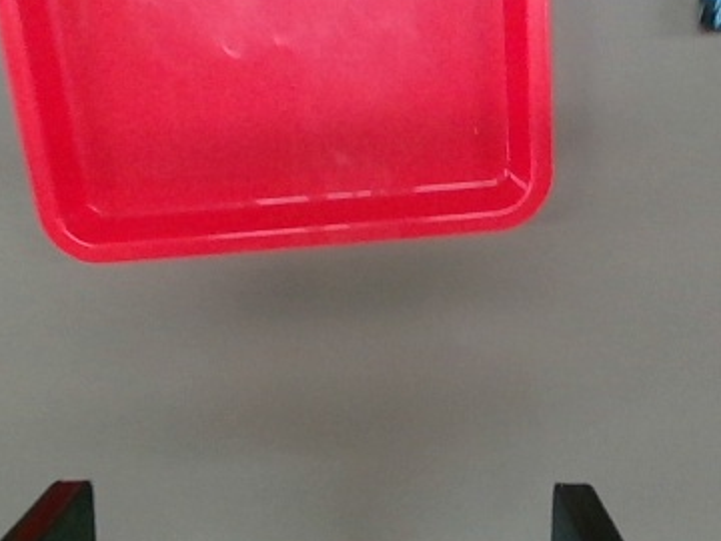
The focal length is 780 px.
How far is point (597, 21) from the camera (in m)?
0.504
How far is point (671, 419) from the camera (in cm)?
60.0
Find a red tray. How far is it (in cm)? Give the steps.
Pixel: (273, 9)
Edge pixels: (2, 47), (547, 2)
Span in pixels = √((547 - 2)² + (47 - 2)²) = 547 px
True span ≈ 33.3 cm
Depth = focal length · true span / span in pixels = 780 · 33.3 / 547 = 47.5 cm
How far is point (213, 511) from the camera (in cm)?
61.7
